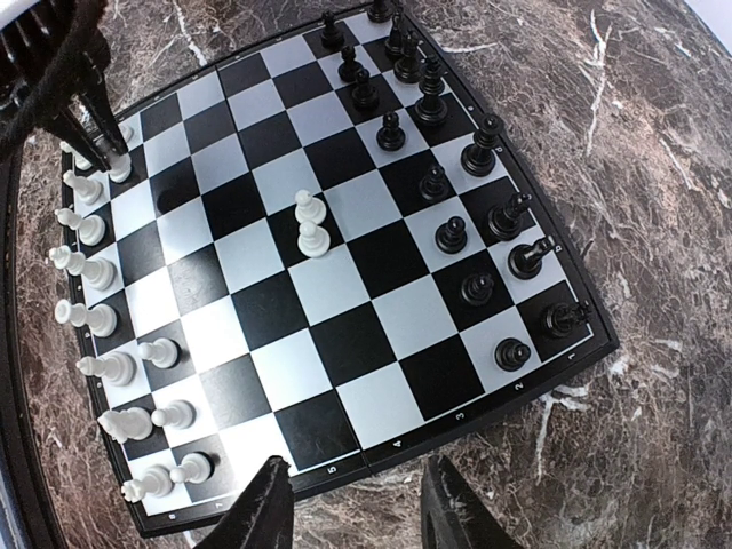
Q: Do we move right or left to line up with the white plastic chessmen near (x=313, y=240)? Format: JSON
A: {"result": "left"}
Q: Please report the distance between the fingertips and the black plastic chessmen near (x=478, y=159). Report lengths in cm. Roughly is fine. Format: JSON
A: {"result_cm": 16}
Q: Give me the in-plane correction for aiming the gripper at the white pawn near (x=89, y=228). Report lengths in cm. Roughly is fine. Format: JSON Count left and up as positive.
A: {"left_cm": 17, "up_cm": 3}
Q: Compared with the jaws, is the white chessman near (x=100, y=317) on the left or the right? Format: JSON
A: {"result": "left"}
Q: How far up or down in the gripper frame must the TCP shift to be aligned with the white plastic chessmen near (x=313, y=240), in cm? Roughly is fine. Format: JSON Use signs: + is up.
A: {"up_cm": 2}
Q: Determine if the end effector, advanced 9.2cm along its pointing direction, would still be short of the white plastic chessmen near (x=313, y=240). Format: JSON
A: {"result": true}
